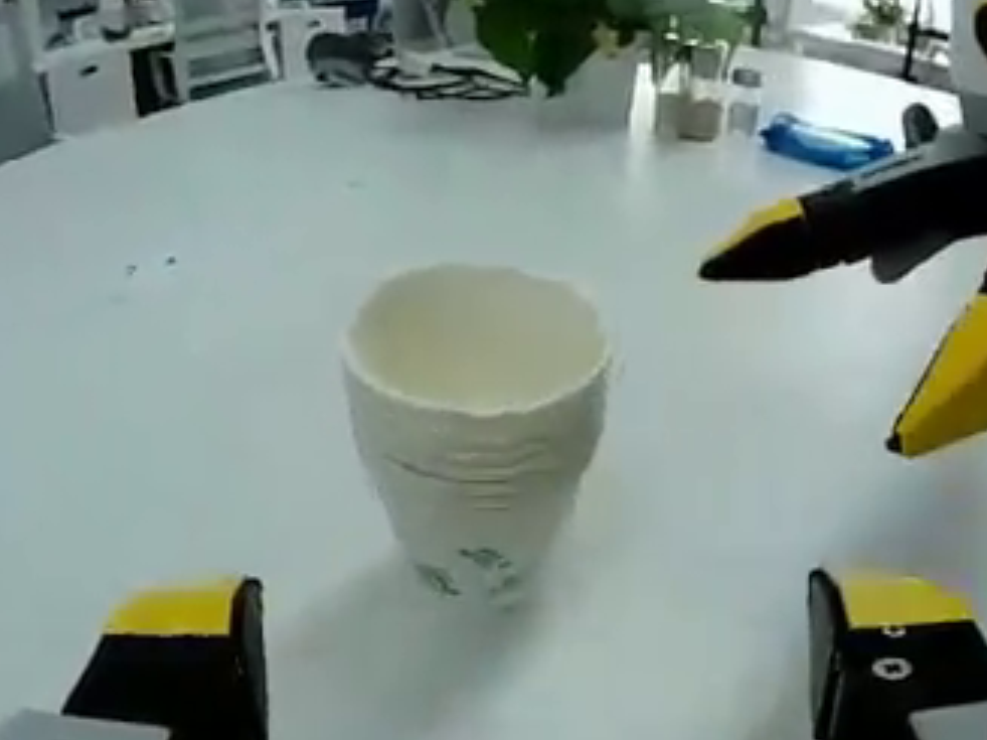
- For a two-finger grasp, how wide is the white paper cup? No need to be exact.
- 67 mm.
